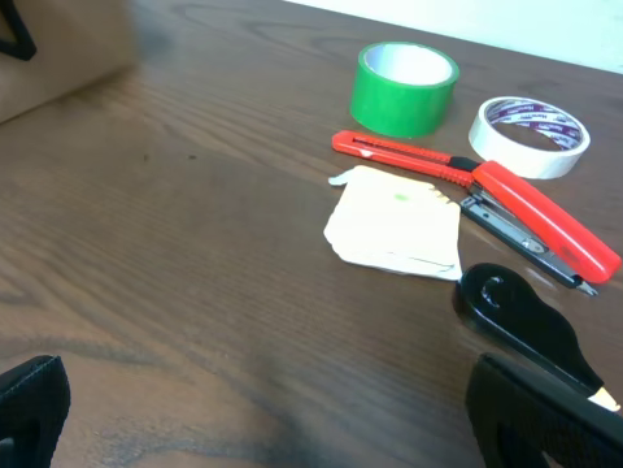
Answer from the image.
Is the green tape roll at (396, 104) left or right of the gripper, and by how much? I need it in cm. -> 11.0 cm to the right
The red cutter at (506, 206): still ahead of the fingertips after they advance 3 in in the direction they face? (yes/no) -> yes
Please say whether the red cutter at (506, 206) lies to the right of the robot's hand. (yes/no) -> yes
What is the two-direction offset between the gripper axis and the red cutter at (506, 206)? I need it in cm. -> 16.1 cm to the right, 3.0 cm down
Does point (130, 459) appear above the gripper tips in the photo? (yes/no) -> no
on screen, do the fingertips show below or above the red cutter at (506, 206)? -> below
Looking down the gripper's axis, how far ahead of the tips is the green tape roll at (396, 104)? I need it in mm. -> 300 mm
